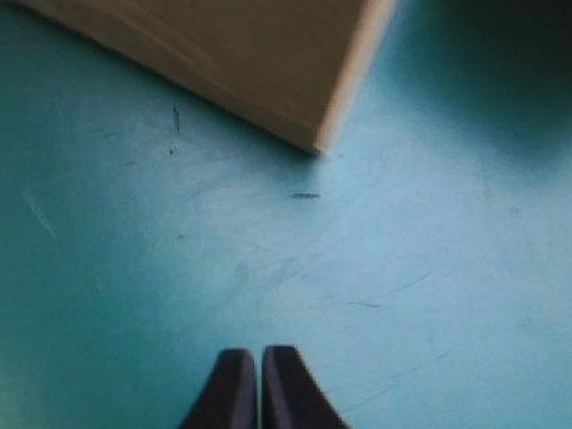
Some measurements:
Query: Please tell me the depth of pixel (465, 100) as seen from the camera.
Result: 235 millimeters
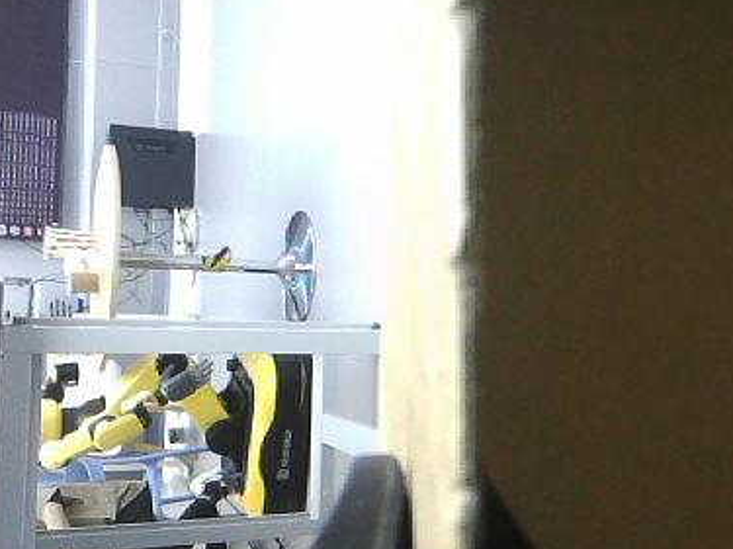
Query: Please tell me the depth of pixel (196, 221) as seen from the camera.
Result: 4536 millimeters
